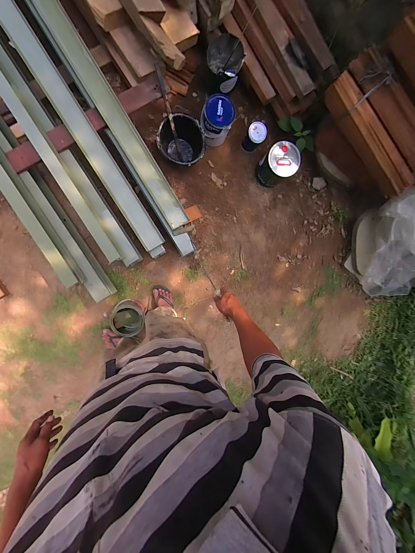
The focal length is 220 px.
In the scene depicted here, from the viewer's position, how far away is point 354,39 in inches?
42.99

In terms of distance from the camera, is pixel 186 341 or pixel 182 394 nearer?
pixel 182 394

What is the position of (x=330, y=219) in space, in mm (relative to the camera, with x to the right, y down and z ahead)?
(821, -379, 1448)

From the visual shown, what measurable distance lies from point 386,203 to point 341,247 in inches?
14.17

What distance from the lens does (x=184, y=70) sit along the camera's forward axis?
3.970 ft

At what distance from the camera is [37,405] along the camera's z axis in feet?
4.076

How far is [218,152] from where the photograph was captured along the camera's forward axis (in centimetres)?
131.7

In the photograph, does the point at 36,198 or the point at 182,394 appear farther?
the point at 36,198

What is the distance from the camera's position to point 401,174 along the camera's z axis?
1.067 meters

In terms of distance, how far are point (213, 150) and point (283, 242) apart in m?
0.724

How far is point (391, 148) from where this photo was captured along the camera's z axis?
3.674 feet

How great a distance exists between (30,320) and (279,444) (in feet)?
4.821

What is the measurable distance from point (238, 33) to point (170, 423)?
1.653 meters

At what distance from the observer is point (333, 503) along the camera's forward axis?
0.477 feet

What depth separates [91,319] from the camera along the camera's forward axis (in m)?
1.256

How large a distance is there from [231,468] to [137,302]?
1088 mm

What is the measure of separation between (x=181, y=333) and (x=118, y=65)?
1.376m

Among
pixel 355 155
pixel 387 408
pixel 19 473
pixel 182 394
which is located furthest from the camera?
pixel 387 408

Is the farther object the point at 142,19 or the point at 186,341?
the point at 142,19

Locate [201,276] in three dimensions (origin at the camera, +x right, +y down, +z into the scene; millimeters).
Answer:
(-40, -1, 1351)

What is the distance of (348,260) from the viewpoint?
4.900ft

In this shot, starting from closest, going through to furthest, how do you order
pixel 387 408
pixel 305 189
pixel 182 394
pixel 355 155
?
pixel 182 394 < pixel 355 155 < pixel 305 189 < pixel 387 408

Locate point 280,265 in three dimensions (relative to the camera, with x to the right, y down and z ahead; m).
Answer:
(0.481, -0.070, 1.432)
